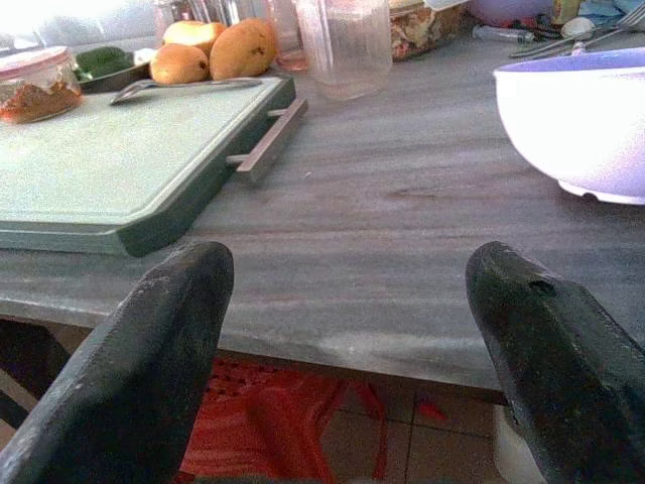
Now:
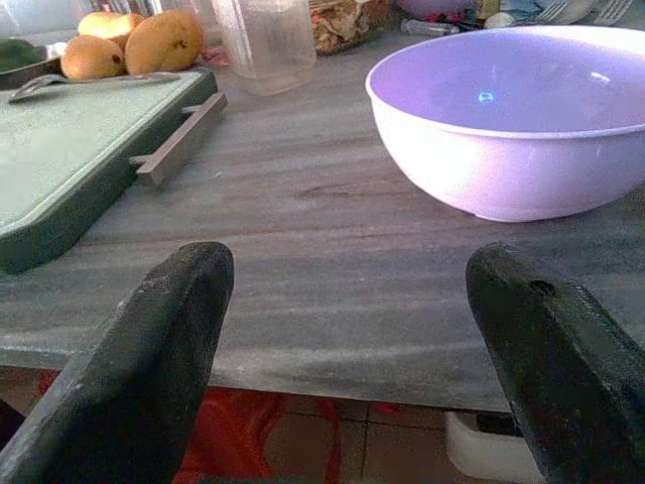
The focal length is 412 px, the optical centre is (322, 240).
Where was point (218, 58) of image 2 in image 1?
[290, 64]
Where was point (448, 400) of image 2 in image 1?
hidden
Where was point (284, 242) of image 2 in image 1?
[379, 239]
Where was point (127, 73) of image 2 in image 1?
[211, 78]
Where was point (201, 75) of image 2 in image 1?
[281, 80]
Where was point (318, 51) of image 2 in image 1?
[393, 58]
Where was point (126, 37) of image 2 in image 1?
[210, 45]
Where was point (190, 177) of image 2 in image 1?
[282, 177]
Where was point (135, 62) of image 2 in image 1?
[219, 67]
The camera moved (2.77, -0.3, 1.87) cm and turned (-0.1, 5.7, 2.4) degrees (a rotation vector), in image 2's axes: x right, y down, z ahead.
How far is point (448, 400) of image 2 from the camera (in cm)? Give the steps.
In image 1: hidden, so can't triangulate
Depth by eye ~ 13.8 cm
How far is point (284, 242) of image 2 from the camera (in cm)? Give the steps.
In image 1: (379, 239)
Lens distortion: small
Without the rotation = (379, 239) rotated by (0.1, -5.7, -2.4) degrees = (338, 237)
Parallax in x = 338 - 284 = 54 px
Pixels from centre = 338 - 322 = 16 px
Depth = (focal length * move right - pixels from centre * move ahead) / parallax = (412 * 2.77 - 16 * 1.87) / 54 = (1141.24 - 29.92) / 54 = 1111.32 / 54 = 20.6 cm
